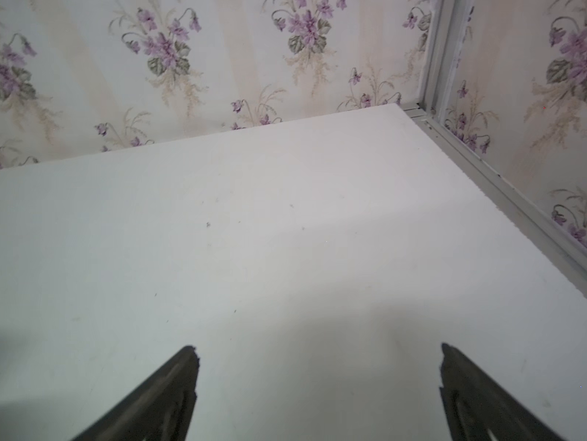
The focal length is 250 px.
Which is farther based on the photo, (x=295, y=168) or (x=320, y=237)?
(x=295, y=168)

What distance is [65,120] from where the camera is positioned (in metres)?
0.429

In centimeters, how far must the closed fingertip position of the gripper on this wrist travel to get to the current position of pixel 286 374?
8.0

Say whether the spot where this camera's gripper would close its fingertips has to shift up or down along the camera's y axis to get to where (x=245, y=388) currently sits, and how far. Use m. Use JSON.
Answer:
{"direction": "down", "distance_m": 0.049}

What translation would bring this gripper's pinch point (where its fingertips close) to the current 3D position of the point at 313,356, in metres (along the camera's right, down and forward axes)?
(0.006, 0.035, 0.070)

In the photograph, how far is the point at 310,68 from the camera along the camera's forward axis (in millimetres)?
406

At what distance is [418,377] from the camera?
14.7cm

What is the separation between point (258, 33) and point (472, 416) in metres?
0.451

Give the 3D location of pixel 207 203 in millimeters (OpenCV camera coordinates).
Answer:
(-100, -19, 298)

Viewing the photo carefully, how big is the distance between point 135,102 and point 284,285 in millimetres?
397

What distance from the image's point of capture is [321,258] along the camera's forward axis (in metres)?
0.219

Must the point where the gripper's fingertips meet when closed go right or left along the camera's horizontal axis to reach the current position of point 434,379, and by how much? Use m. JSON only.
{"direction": "right", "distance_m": 0.078}

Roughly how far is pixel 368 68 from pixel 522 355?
1.365 ft

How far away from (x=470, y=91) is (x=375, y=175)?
0.736ft

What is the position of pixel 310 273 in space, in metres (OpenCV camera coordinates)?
(0.016, 0.042, 0.209)

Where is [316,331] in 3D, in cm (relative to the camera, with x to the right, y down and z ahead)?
(1.7, 7.4, 17.6)

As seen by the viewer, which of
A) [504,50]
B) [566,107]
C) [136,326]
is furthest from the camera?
[504,50]

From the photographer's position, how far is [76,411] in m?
0.169

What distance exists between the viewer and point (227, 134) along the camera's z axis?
420mm

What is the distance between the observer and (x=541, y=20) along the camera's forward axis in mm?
246

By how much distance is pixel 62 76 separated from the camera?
39.2cm

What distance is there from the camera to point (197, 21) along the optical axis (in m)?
0.361

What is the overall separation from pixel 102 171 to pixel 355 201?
0.376m

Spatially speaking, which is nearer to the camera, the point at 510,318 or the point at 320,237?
the point at 510,318

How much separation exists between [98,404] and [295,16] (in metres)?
0.455

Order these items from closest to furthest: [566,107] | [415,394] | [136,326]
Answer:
[415,394], [136,326], [566,107]

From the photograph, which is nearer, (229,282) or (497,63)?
(229,282)
